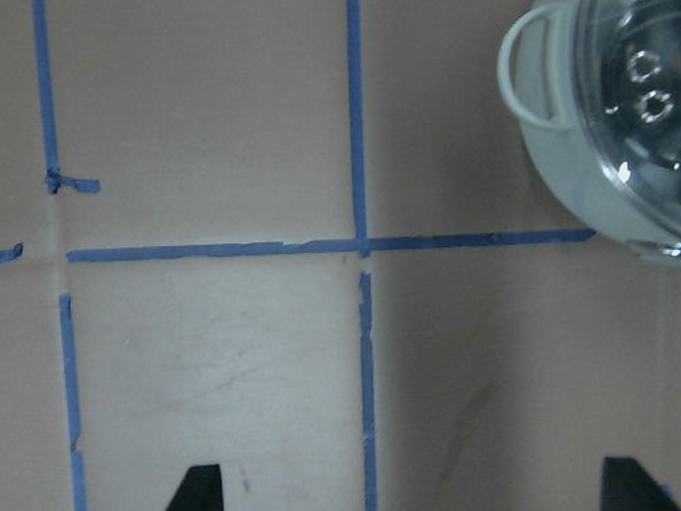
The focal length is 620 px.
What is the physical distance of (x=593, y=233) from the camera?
0.48 meters

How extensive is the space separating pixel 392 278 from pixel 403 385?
0.09m

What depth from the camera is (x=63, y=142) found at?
49.1 centimetres

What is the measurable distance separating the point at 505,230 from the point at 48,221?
361 mm

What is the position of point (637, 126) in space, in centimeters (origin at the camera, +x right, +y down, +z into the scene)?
(20.8, -9.0, 42.5)

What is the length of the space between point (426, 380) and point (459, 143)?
19.1cm

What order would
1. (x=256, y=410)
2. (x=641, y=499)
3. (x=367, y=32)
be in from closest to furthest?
(x=641, y=499), (x=367, y=32), (x=256, y=410)

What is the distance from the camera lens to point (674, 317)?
484 mm

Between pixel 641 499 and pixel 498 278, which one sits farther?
pixel 498 278

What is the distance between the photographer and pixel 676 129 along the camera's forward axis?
1.387ft

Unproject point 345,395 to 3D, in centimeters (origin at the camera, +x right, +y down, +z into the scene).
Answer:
(0.4, 11.4, 50.4)

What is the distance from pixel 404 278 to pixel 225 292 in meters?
0.14

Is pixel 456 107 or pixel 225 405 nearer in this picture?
pixel 456 107

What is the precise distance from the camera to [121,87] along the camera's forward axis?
484 millimetres

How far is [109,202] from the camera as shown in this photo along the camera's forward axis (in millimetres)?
495

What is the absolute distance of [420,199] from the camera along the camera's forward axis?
1.590 feet

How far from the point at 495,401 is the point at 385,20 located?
0.31 meters

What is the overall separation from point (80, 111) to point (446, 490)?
42.1 centimetres

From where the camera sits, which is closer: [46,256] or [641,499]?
[641,499]

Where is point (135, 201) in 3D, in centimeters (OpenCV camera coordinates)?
(-16.1, -4.3, 49.3)

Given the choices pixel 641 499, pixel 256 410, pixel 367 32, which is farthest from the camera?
pixel 256 410

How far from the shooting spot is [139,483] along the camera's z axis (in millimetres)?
520

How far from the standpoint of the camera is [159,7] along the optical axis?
0.48 m
